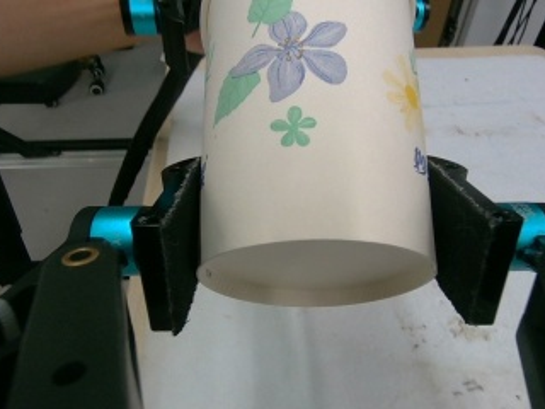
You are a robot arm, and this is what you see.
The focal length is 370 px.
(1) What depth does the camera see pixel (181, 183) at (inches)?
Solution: about 3.5 in
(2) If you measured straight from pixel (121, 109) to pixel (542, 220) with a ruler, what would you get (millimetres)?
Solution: about 1926 mm
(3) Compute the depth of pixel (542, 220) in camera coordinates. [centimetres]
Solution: about 7.7 cm
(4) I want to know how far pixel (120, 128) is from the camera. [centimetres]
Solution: about 165.5 cm
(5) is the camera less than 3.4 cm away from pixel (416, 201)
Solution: no
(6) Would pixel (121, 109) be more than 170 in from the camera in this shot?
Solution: no
